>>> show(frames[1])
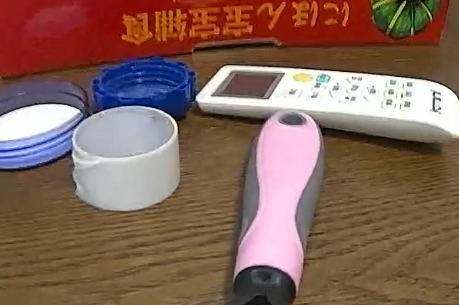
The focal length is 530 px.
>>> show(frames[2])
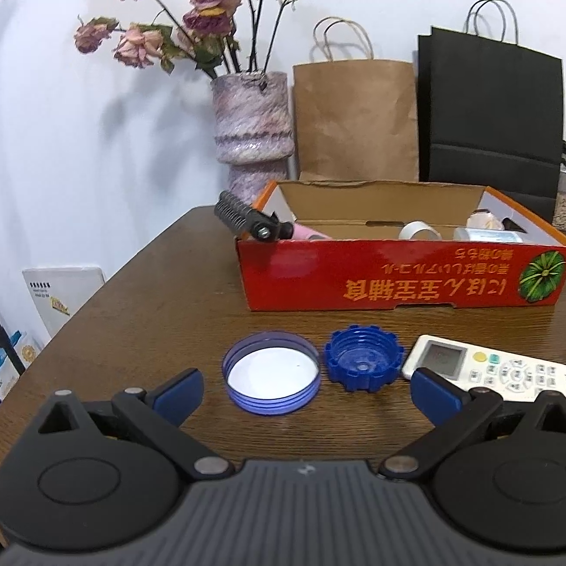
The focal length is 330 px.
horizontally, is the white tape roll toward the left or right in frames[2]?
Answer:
right
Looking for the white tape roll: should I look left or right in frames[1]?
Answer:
left
